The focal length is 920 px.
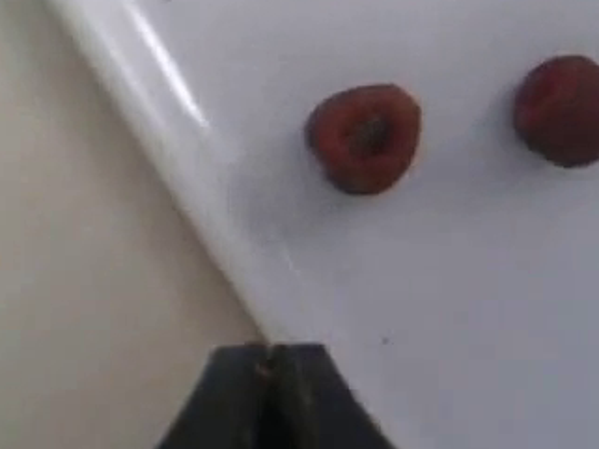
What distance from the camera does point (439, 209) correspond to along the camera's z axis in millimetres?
242

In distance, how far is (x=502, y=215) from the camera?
0.24m

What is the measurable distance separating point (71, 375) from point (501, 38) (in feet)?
0.47

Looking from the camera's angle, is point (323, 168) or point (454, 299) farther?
point (454, 299)

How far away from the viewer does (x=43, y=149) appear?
23.5 cm

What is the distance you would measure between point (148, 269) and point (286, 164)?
46mm

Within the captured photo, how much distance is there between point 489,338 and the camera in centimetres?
24.8

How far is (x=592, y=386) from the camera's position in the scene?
25.2cm

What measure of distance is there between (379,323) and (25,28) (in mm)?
120

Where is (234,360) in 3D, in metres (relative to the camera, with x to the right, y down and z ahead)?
(-0.008, 0.016, 0.111)

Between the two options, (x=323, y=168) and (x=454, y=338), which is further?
(x=454, y=338)

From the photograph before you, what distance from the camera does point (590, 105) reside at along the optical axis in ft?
0.71

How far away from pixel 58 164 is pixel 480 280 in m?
0.11

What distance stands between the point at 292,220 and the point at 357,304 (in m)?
0.03

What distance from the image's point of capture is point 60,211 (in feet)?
0.78

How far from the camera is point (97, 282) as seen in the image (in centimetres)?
24.1

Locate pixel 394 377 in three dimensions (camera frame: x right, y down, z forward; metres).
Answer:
(0.025, 0.040, 0.249)

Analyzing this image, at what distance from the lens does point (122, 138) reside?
235mm

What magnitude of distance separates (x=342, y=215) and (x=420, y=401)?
54 mm

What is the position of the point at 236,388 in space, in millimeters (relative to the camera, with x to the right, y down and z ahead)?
(-7, 18, 103)
